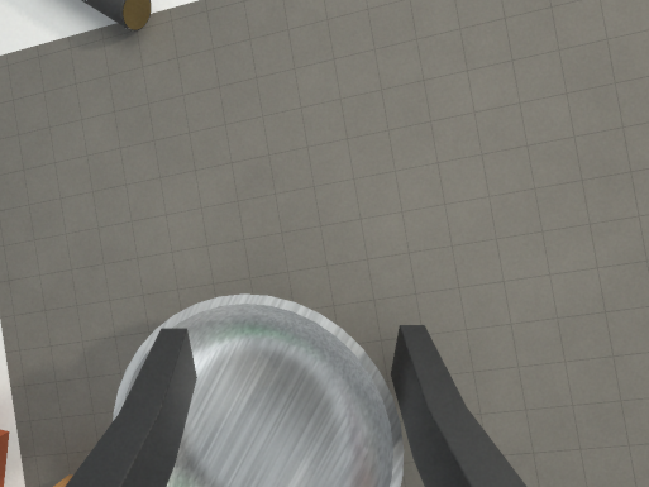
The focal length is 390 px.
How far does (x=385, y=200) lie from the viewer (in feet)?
0.447

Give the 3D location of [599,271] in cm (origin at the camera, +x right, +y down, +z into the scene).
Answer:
(8.7, 0.9, 12.9)

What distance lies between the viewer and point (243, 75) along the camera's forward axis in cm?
14.2

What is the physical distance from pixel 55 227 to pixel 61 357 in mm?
51

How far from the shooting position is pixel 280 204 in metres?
0.140

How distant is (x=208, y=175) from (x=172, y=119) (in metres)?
0.025

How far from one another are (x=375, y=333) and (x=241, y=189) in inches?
2.74

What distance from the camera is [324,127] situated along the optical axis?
139 mm

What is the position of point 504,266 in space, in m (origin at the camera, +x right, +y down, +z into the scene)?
(0.059, 0.007, 0.132)

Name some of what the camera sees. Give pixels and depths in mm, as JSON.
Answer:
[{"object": "bowl", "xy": [276, 435], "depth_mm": 135}]

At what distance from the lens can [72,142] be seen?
0.487ft

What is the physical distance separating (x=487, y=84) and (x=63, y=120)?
0.511 feet

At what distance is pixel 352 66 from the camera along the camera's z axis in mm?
138

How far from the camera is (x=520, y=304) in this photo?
132 millimetres

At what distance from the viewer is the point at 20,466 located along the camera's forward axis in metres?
0.150
